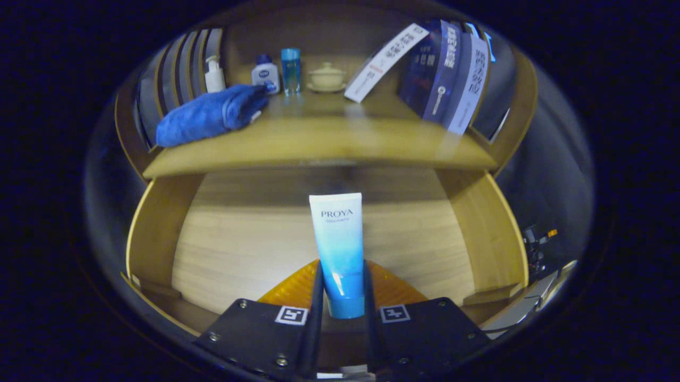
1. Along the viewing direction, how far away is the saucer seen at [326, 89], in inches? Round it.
roughly 11 inches
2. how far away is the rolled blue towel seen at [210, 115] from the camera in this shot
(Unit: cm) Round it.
roughly 14 centimeters
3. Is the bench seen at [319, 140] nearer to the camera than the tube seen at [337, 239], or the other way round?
the tube
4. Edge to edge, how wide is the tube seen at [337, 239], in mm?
roughly 34 millimeters
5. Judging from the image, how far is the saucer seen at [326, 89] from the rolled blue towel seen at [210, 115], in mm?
roughly 231 millimeters
